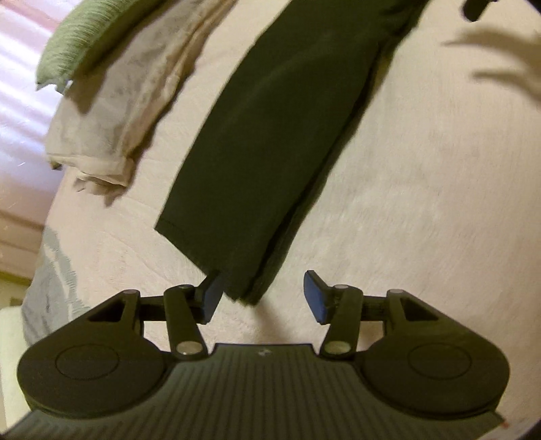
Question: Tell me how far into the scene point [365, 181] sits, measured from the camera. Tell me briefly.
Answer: The distance between the lens and point [365, 181] is 15.7 centimetres.

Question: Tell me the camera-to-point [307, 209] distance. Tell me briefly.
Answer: Seen from the camera, point [307, 209] lies at a depth of 17.9 centimetres.

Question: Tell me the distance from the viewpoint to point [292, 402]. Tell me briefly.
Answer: Looking through the camera, point [292, 402] is about 4.5 centimetres away.

